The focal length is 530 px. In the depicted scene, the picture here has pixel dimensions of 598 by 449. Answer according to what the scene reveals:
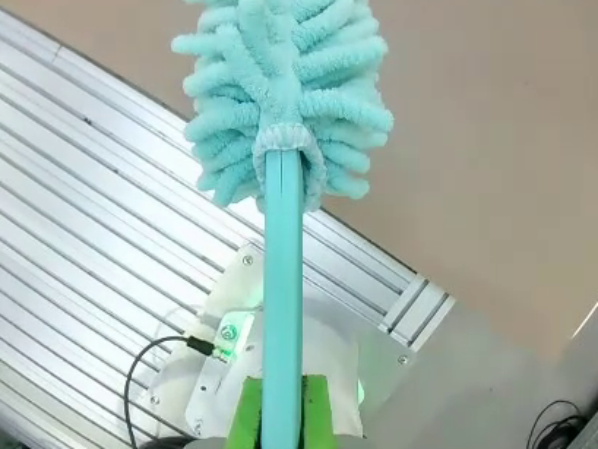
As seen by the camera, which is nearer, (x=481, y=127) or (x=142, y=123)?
(x=481, y=127)

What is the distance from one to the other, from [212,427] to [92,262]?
0.751ft

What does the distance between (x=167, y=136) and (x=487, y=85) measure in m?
0.325

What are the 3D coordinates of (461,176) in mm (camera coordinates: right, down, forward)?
(132, -40, 414)

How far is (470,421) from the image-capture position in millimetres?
1411

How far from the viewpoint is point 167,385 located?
56.9 cm

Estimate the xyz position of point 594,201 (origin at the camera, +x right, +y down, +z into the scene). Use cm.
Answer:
(26.3, -2.3, 41.8)

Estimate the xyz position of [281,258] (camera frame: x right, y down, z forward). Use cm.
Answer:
(-0.4, 0.8, 12.9)

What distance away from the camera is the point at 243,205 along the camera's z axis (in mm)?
555

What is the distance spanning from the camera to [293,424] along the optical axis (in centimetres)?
11.5

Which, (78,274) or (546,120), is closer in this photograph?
(546,120)

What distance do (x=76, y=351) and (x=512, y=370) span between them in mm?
1219

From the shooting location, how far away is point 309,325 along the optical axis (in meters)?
0.519

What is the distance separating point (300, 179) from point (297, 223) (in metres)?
0.012

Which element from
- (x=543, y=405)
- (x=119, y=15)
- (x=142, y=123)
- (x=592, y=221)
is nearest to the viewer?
(x=119, y=15)

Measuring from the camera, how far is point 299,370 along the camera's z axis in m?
0.121

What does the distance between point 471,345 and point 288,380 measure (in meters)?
1.368

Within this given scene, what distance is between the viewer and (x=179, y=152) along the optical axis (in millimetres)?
545

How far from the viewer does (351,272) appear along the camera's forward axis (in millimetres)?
568

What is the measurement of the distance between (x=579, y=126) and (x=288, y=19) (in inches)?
14.36

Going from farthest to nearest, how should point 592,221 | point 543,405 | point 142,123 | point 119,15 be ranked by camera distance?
point 543,405 → point 142,123 → point 592,221 → point 119,15

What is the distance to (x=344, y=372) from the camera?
0.493 metres

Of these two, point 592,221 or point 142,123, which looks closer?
point 592,221
